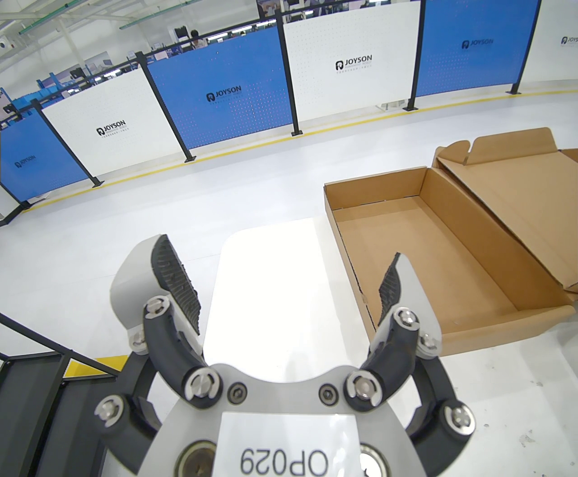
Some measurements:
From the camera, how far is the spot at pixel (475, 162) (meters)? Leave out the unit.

0.4

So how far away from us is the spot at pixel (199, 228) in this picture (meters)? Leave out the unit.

1.7

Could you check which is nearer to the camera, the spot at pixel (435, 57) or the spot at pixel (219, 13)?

spot at pixel (435, 57)

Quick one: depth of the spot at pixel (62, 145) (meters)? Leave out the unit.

2.2

